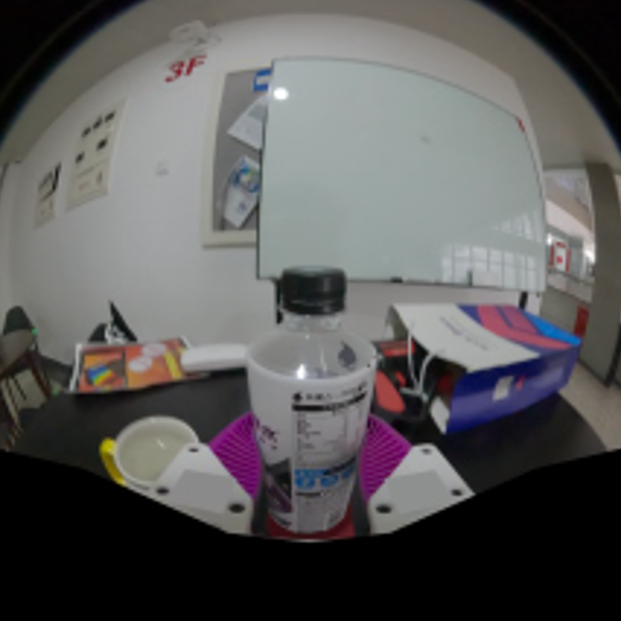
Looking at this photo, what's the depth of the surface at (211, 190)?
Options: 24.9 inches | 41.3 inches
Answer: 41.3 inches
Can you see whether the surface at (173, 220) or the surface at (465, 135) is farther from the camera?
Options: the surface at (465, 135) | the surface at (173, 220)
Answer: the surface at (173, 220)
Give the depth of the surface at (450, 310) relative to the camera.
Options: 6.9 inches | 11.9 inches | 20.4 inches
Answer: 20.4 inches
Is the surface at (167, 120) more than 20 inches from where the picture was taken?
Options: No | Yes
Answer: Yes
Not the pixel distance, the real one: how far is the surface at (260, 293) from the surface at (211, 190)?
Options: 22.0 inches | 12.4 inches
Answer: 22.0 inches
